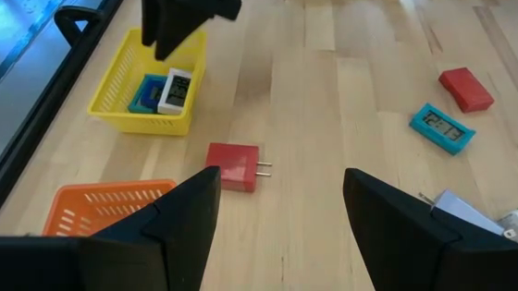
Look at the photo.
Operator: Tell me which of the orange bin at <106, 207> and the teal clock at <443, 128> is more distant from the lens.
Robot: The teal clock.
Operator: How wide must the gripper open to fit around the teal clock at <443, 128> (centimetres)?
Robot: 3.7 cm.
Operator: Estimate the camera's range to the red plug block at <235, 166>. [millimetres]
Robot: 320 mm.
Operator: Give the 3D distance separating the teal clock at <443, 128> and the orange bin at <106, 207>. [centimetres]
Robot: 38.4 cm.
